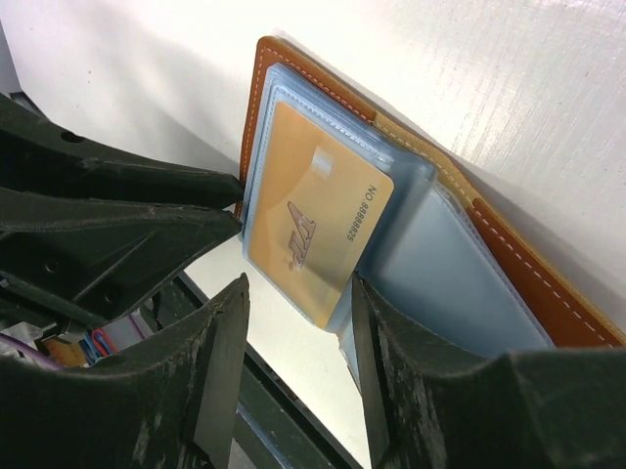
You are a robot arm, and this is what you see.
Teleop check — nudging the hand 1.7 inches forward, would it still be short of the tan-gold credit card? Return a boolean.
false
